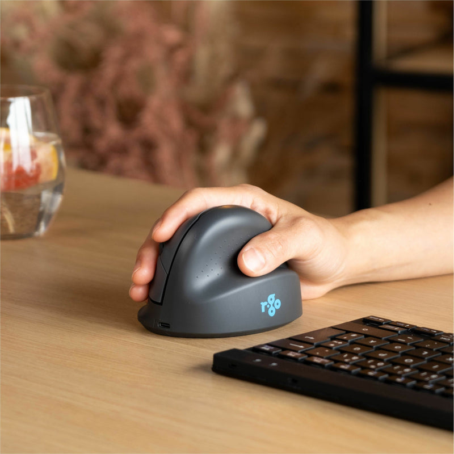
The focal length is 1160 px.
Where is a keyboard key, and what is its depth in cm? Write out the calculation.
Location: (364, 330)
Opposite edges: (333, 326), (392, 335)
Size in pixels = √((392 − 333)² + (335 − 326)²) = 60 px
Actual size ≈ 3.6 cm
Depth = focal length × actual size ÷ size in pixels = 1160 × 3.6 ÷ 60 = 69.6 cm
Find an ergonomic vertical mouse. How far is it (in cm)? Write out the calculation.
Location: (217, 280)
Opposite edges: (151, 284), (298, 278)
Size in pixels = √((298 − 151)² + (284 − 278)²) = 147 px
Actual size ≈ 9.1 cm
Depth = focal length × actual size ÷ size in pixels = 1160 × 9.1 ÷ 147 = 71.8 cm
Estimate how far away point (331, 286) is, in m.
0.808
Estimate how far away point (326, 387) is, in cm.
63.1
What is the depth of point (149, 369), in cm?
67.3
